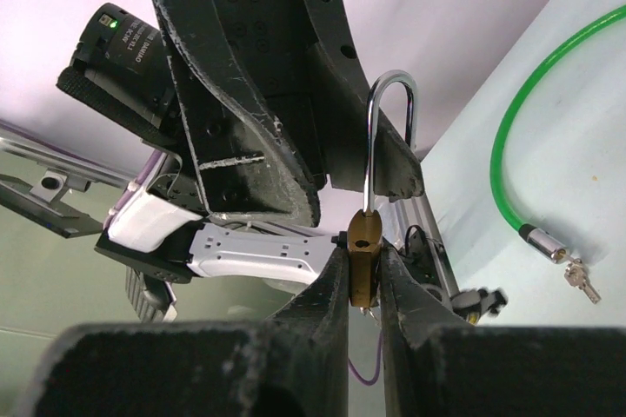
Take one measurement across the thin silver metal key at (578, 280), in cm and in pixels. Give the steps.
Actual span: about 3.5 cm
Edges: (569, 262), (588, 298)
Apparent span = sqrt((588 - 569)^2 + (298 - 262)^2) = 41 px
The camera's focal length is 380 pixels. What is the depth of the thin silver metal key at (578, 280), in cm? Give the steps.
Distance = focal length * actual span / apparent span = 380 * 3.5 / 41 = 32.4 cm
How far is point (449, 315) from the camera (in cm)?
8.1
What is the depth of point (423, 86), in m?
0.672
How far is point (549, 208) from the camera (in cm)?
40.8
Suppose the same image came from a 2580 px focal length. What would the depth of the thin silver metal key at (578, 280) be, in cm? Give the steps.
Distance = focal length * actual span / apparent span = 2580 * 3.5 / 41 = 220.2 cm
